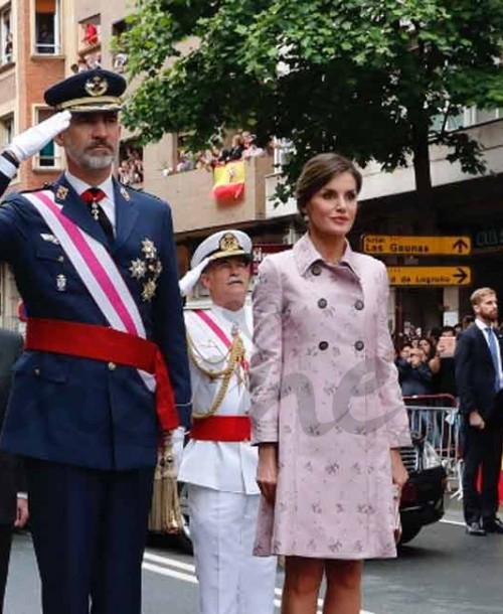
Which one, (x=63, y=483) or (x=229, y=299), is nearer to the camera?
(x=63, y=483)

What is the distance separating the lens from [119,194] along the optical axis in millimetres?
5531

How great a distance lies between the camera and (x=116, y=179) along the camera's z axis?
5566mm

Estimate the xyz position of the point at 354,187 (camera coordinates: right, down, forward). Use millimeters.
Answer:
(369, -426, 5898)

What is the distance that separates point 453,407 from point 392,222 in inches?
485

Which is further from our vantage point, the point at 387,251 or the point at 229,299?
the point at 387,251

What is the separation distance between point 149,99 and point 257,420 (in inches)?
752

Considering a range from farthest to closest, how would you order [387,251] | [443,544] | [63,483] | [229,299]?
[387,251] → [443,544] → [229,299] → [63,483]

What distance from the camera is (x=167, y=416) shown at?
17.8 ft

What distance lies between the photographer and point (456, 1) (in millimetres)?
21781

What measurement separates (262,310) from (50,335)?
33.6 inches

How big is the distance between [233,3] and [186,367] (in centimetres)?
1754

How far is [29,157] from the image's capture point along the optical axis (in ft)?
16.7

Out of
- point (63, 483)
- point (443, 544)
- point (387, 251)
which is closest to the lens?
point (63, 483)

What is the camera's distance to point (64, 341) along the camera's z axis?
5293 mm

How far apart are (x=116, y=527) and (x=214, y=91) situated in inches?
754

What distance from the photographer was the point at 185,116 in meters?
24.2

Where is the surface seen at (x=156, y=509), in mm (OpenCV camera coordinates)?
(-321, 685, 5570)

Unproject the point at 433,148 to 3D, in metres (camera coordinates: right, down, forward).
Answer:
(3.06, -2.67, 27.81)

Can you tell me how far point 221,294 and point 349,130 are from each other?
15818 mm

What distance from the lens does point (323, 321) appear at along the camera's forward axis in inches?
228

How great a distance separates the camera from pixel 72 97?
216 inches
